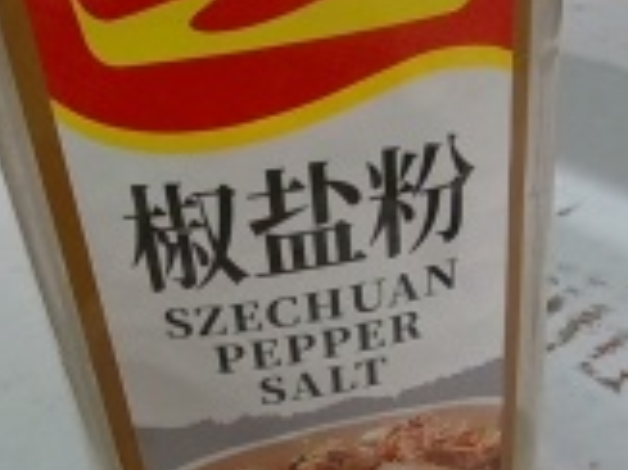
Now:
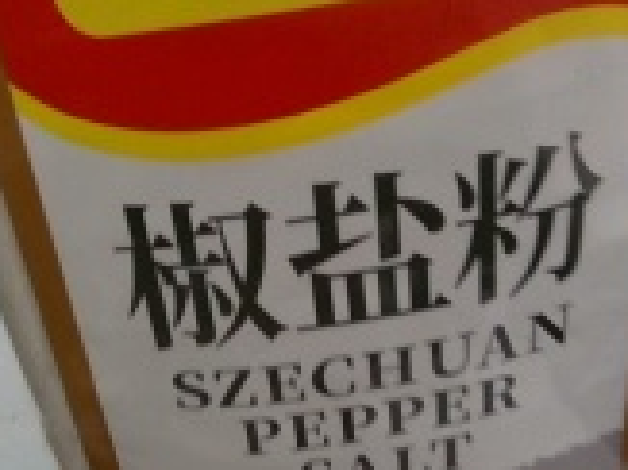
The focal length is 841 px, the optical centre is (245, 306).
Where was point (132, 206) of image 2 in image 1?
[137, 185]
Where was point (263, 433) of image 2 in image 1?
[232, 355]
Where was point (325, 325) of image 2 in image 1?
[276, 273]
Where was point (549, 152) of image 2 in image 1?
[434, 147]
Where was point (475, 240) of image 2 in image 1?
[383, 211]
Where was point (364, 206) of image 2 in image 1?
[302, 185]
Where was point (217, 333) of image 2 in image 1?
[197, 279]
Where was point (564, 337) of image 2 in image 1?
[452, 283]
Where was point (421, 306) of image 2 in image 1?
[345, 259]
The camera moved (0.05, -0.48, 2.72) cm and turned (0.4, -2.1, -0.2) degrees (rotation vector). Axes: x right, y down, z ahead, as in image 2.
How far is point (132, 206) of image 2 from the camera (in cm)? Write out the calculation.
Same point in image 1: (137, 185)
Lens distortion: small
Corrected for the turn = (137, 185) rotated by (-0.4, 2.1, 0.2) degrees = (169, 191)
Disparity in x = 169 - 132 = 37 px
Pixels from centre = 169 - 245 = -76 px
Depth = (focal length * move right - pixels from centre * move ahead) / disparity = (841 * 0.05 - (-76) * 2.72) / 37 = (42.05 - (-206.72)) / 37 = 248.77 / 37 = 6.7 cm
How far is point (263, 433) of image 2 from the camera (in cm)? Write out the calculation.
Same point in image 1: (232, 355)
Lens distortion: small
Corrected for the turn = (232, 355) rotated by (-0.4, 2.1, 0.2) degrees = (263, 361)
Disparity in y = 361 - 433 = -72 px
Pixels from centre = 361 - 306 = 55 px
Depth = (focal length * move down - pixels from centre * move ahead) / disparity = (841 * (-0.48) - 55 * 2.72) / (-72) = (-403.68 - 149.6) / (-72) = -553.28 / (-72) = 7.7 cm
